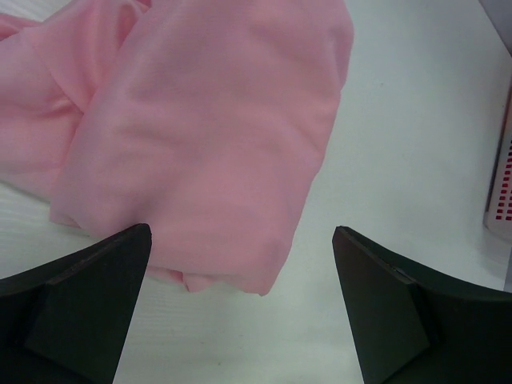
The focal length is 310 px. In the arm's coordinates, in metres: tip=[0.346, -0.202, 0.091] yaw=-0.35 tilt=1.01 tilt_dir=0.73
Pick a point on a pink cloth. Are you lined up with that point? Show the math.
Pink cloth: pixel (177, 116)
Going straight down, the gripper lands at: (213, 226)
Error right in the image ≈ -0.024 m
Error up in the image ≈ 0.055 m
Image right, in the arm's axes = (cos(yaw), sin(yaw)) = (cos(-0.35), sin(-0.35)) = (0.939, -0.343)
Image up, in the arm's axes = (-sin(yaw), cos(yaw)) = (0.343, 0.939)
Move = error right · image right + error up · image up = -0.024 · (0.939, -0.343) + 0.055 · (0.343, 0.939) = (-0.004, 0.060) m
Target = tip + move = (0.346, -0.202) + (-0.004, 0.060) = (0.342, -0.142) m
Distance to move = √((-0.004)² + 0.060²) = 0.060 m
Lined up (within 0.02 m)? 0.060 ≥ 0.02, so no
